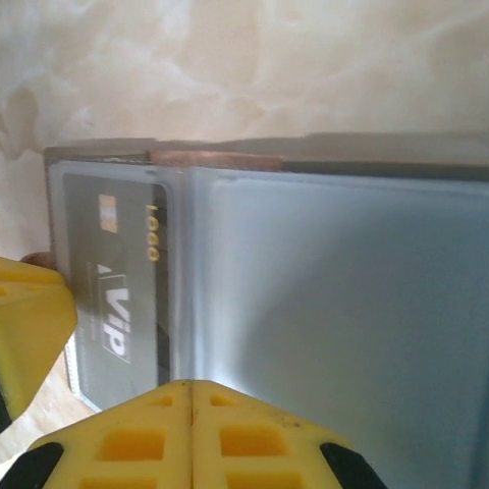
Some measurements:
1. Setting something down next to the pale blue-grey pocket at (345, 305) but not between the pale blue-grey pocket at (345, 305) and the grey card at (115, 295), which side of the pale blue-grey pocket at (345, 305) should it go, right or left?
A: right
B: left
A
2. To drop the pale blue-grey pocket at (345, 305) out of the shot soonest, which way should the camera pan, right or left?
A: right
B: left
B
3. If someone denied that the pale blue-grey pocket at (345, 305) is nearer the camera than the grey card at (115, 295), would they be right or wrong?
A: wrong
B: right
A
